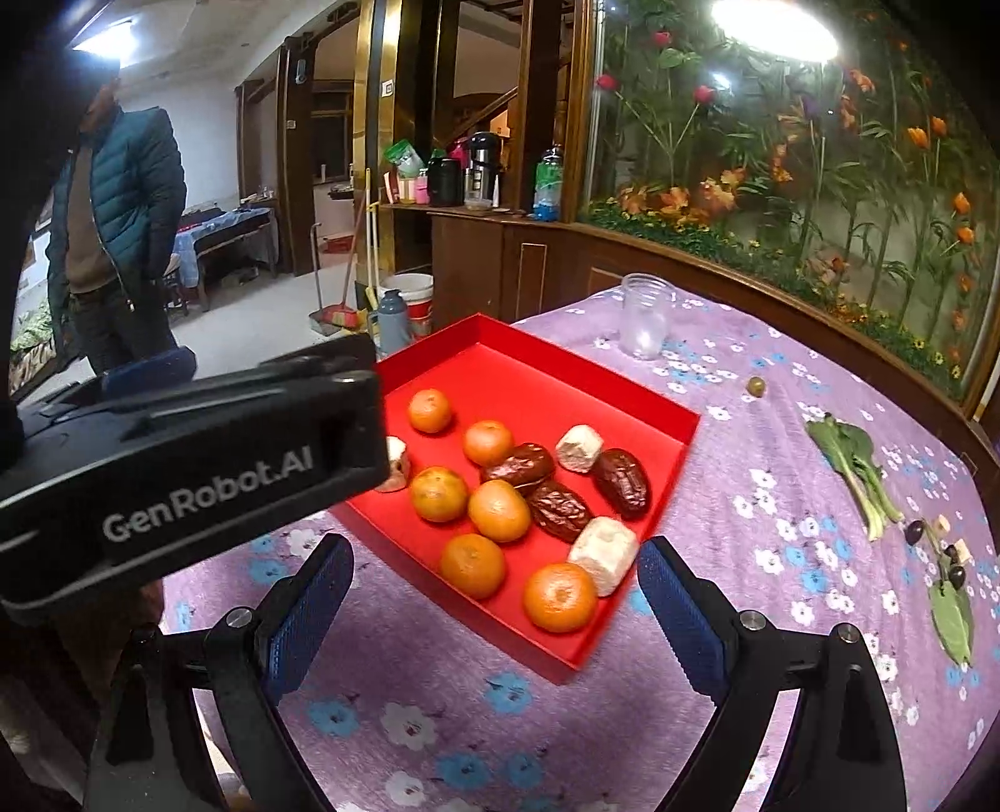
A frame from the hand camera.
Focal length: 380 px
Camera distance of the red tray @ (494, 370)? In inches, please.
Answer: 14.2
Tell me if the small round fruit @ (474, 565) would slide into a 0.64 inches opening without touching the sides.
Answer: no
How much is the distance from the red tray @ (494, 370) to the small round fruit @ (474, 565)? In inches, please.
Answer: 8.6
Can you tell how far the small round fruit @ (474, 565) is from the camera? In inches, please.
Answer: 7.1
